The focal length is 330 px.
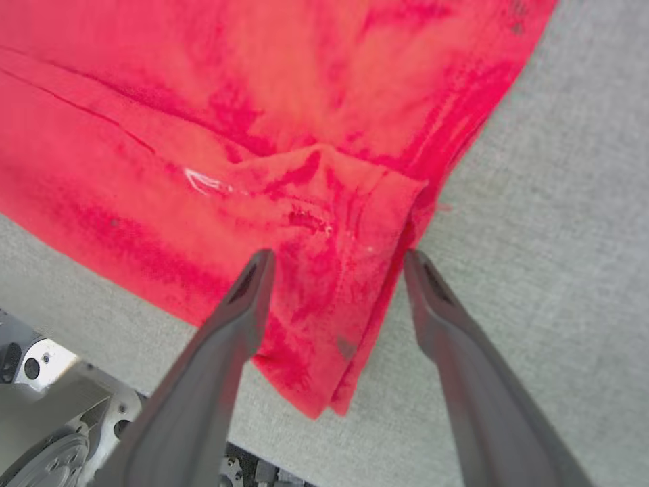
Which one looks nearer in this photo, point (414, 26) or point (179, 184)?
point (414, 26)

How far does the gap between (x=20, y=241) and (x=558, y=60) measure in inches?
9.66

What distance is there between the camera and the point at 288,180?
11.9 cm

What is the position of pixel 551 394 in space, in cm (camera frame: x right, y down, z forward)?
(8.9, 5.9, 12.5)

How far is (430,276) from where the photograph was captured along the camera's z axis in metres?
0.092

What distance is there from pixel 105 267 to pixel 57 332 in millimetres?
58

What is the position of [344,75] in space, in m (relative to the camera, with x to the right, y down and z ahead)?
(0.007, -0.062, 0.118)

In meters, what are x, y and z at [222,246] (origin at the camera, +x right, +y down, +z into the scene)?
(-0.042, 0.001, 0.135)

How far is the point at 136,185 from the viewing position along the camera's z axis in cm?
13.8

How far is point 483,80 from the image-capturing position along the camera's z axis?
113 mm

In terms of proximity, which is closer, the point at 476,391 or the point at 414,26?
the point at 476,391

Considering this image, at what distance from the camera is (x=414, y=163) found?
0.118 m

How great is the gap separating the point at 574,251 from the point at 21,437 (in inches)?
18.43

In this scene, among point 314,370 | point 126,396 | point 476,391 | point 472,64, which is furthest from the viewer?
point 126,396

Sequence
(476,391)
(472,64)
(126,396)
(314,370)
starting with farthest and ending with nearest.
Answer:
(126,396)
(314,370)
(472,64)
(476,391)

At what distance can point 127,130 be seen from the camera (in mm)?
132

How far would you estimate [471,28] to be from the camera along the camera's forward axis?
111 mm

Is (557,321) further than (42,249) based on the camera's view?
No

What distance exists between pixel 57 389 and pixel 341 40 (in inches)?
18.09

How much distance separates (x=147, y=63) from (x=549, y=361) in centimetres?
19.8

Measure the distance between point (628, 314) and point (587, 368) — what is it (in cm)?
2.5

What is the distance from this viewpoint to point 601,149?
113mm

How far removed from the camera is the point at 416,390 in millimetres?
133
